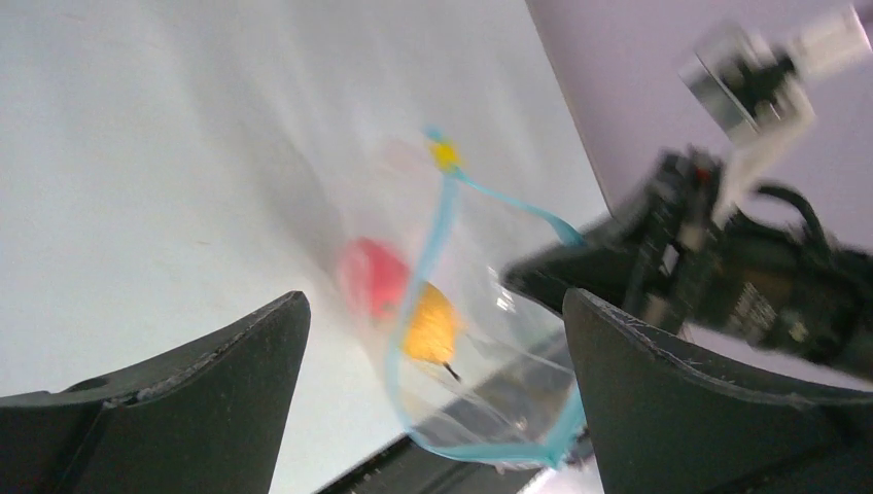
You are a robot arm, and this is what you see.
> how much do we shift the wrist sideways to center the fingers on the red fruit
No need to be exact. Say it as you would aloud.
seven centimetres to the left
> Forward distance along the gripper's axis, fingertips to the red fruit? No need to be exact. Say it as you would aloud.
twenty centimetres
